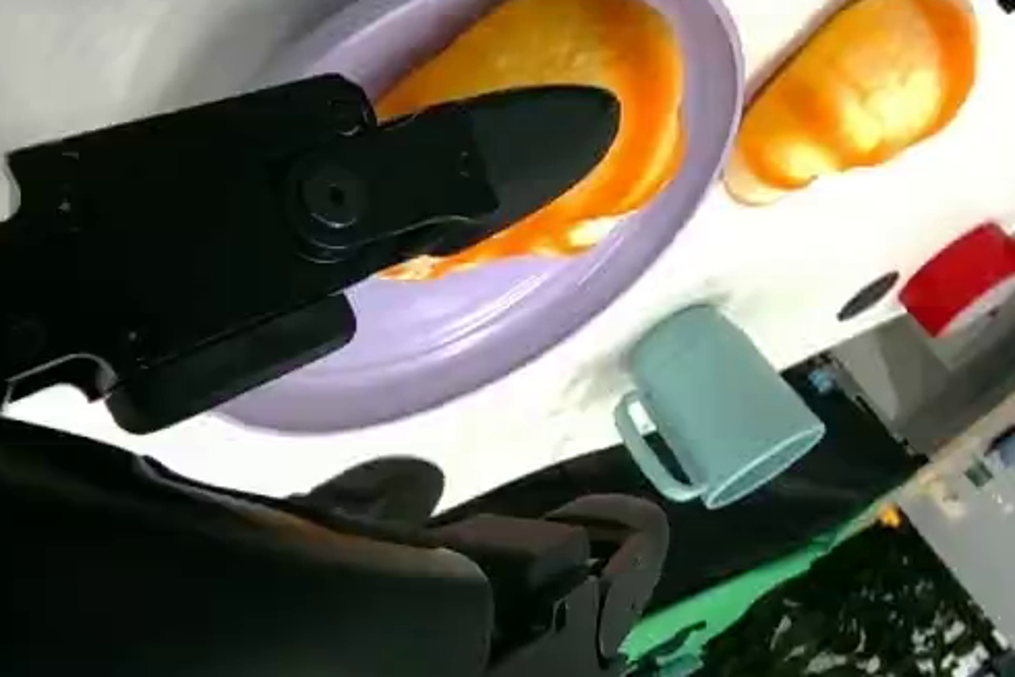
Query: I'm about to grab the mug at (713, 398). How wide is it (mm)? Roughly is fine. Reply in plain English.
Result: I'd estimate 96 millimeters.
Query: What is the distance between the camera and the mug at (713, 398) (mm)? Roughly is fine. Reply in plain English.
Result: Somewhere near 444 millimeters.
